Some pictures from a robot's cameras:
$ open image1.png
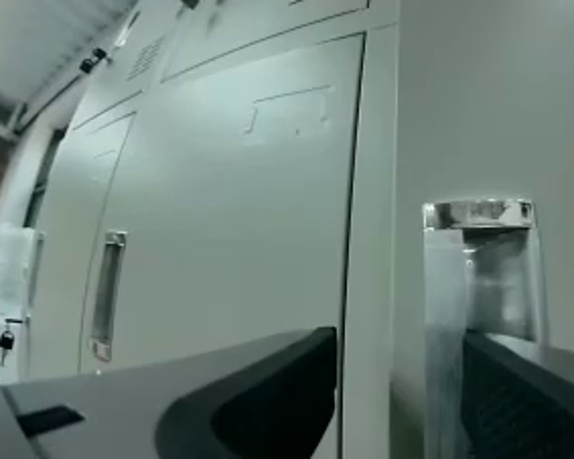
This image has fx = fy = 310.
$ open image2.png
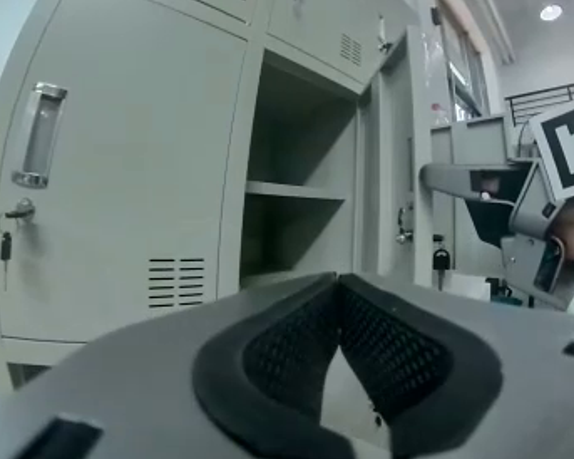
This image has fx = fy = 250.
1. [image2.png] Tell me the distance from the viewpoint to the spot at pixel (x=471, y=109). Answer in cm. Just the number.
350.7
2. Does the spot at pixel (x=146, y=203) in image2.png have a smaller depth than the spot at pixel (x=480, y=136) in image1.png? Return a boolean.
false
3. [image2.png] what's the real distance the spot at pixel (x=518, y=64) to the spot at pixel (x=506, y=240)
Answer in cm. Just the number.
779.2
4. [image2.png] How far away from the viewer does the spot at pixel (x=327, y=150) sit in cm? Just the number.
58.7
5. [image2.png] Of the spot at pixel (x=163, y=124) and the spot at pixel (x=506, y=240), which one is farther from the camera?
spot at pixel (x=163, y=124)
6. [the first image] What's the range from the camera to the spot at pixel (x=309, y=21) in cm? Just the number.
23.2
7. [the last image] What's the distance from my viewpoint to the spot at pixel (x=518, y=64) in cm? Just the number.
381.2
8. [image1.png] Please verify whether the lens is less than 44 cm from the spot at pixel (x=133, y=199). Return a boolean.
true
